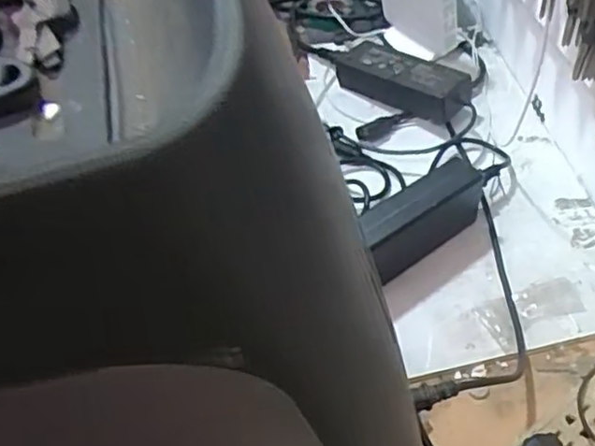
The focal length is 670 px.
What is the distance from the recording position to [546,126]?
0.780 metres

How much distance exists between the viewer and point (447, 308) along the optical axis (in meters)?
0.617

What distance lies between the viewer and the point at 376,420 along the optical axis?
277mm

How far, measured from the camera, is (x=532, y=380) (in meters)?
0.560

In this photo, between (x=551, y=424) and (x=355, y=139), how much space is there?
15.75 inches

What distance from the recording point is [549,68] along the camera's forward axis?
2.397 ft

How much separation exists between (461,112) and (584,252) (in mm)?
229

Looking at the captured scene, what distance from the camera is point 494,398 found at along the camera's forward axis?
0.556 m

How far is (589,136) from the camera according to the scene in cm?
69.6

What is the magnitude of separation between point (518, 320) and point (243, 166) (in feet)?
1.639

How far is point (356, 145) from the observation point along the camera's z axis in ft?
2.506

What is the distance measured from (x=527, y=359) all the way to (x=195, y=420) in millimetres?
429

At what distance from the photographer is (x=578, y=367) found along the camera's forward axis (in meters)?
0.564

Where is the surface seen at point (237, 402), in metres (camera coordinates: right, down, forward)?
(-0.016, 0.054, 0.207)

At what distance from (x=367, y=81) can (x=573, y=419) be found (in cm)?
48.7

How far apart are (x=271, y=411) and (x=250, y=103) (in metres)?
0.107

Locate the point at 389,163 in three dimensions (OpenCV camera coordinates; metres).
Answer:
(0.107, -0.067, 0.759)

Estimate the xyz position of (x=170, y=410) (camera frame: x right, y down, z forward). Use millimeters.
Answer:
(-35, 55, 207)
